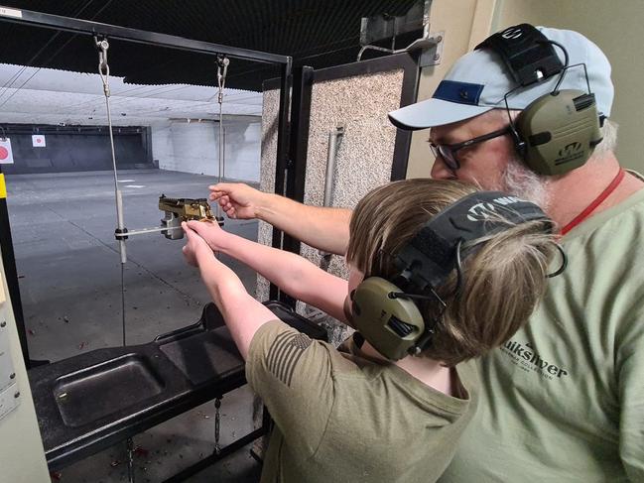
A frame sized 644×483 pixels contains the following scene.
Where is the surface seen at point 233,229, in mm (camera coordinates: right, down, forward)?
(-1189, -160, 4898)

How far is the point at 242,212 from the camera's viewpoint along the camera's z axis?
111cm

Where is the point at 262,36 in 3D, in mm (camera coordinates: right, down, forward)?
(-438, -1510, 2674)

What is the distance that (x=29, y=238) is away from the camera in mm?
4273

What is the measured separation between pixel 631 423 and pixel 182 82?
4.89 m

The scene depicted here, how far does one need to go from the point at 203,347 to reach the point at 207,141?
39.9 ft

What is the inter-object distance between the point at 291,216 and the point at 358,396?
0.67 m

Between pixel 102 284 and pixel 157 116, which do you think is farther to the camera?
pixel 157 116

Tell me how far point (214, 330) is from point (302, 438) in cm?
67

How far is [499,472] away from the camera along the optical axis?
1.93 feet

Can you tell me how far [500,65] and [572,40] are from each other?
0.10m

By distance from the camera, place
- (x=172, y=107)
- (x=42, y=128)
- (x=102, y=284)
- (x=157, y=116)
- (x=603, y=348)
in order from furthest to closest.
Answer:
(x=42, y=128) → (x=157, y=116) → (x=172, y=107) → (x=102, y=284) → (x=603, y=348)

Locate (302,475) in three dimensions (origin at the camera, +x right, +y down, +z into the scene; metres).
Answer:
(-0.03, 0.31, 0.49)

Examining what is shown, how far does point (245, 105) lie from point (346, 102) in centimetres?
612

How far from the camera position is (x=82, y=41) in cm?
268

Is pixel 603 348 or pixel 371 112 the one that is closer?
pixel 603 348

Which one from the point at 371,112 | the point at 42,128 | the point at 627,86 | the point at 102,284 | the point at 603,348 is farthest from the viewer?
the point at 42,128

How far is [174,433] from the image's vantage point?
164 cm

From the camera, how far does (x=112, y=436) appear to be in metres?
0.70

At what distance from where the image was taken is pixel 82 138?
12586mm

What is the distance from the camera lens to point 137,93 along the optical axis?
526 centimetres

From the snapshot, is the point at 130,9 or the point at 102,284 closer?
the point at 130,9

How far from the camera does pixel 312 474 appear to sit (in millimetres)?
470
